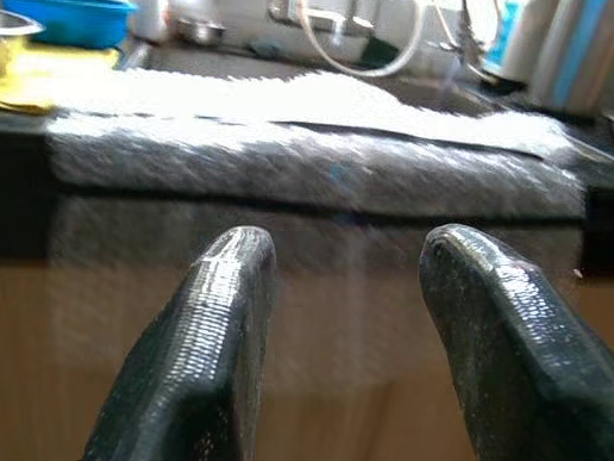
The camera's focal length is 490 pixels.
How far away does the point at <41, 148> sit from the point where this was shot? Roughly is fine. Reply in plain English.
About 32 centimeters.

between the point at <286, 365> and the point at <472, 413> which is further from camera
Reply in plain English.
My answer is the point at <286, 365>.

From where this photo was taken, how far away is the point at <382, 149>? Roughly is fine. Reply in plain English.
Around 36 centimeters.

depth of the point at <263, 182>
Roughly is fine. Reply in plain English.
Estimated at 35 centimeters.

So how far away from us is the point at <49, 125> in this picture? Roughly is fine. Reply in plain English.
Depth: 33 centimeters.

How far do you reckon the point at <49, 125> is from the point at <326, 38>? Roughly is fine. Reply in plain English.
Looks like 58 centimeters.

